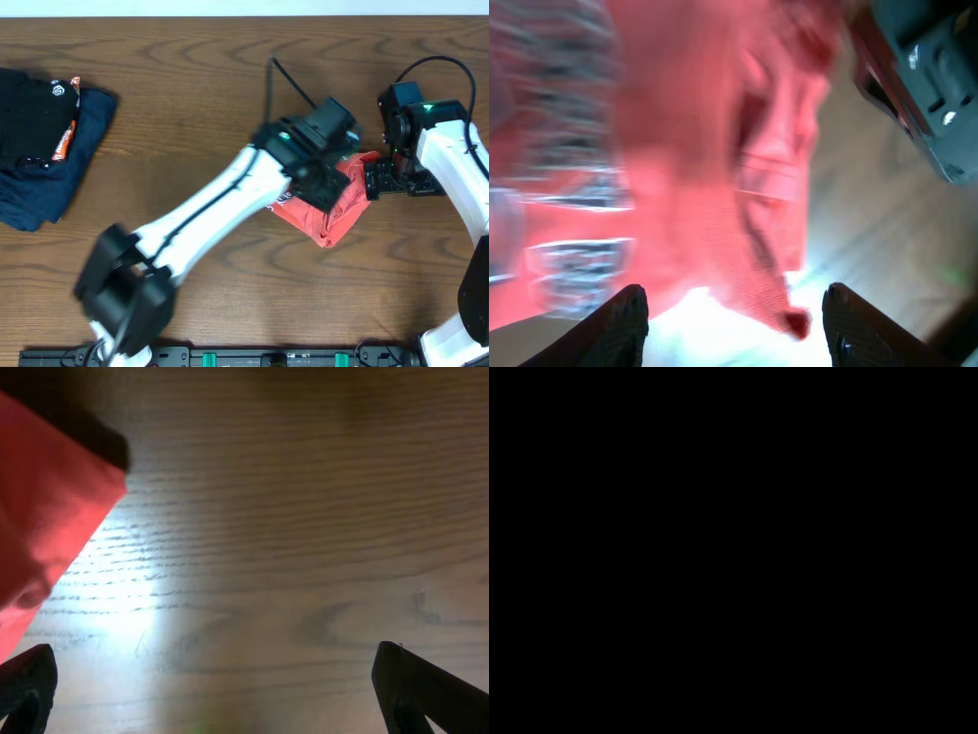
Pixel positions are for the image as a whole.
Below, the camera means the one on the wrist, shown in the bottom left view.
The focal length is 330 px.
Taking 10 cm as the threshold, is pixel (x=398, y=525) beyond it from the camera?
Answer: Yep.
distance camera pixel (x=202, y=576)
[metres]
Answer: Approximately 0.183 m.
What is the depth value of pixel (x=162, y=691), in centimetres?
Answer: Approximately 21.7 cm.
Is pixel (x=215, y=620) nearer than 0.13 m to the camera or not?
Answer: Nope.
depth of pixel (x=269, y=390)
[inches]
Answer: Approximately 5.7 in.
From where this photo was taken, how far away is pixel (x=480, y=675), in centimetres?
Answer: Approximately 31.3 cm.
